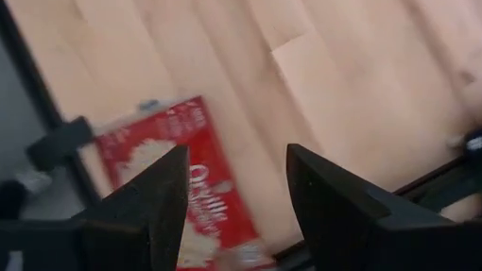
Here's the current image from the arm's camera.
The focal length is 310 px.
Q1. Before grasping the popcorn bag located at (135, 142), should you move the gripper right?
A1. No.

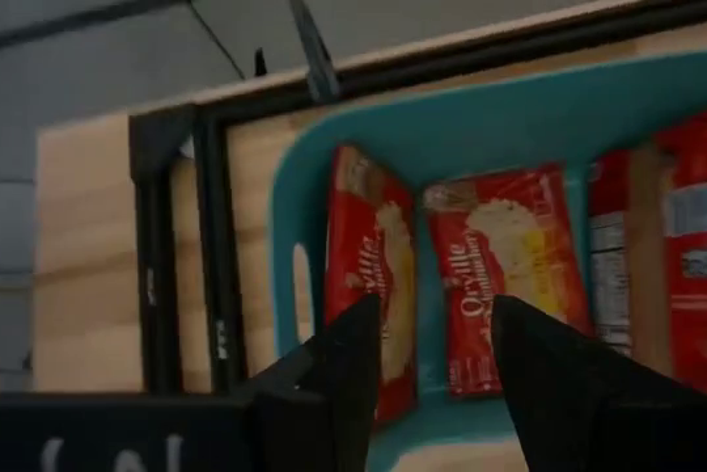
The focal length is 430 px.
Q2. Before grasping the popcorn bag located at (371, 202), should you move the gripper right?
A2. No.

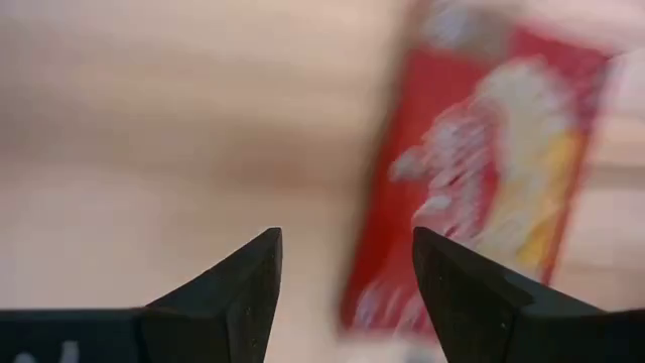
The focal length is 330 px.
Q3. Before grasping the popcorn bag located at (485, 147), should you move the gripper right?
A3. Yes.

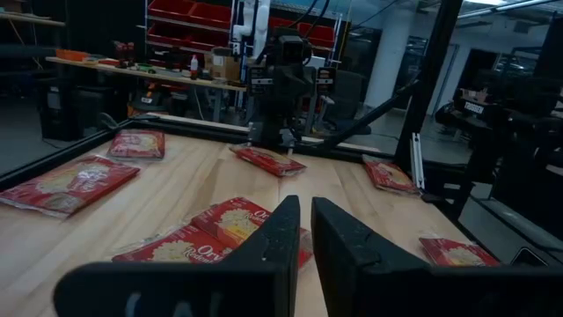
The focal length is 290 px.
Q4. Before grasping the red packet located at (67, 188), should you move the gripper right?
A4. No.

